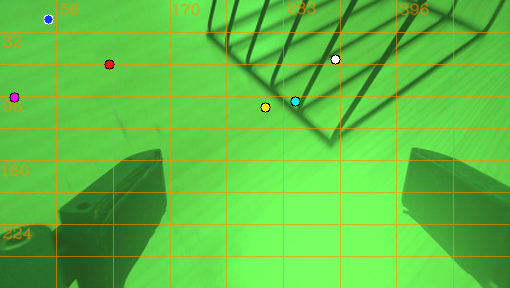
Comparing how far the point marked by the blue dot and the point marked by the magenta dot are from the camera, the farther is the point marked by the blue dot.
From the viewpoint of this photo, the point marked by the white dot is 9 inches away.
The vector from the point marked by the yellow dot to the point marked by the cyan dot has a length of 1 inch.
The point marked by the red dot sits 9 inches from the camera.
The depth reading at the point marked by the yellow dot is 8 inches.
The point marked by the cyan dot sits 8 inches from the camera.
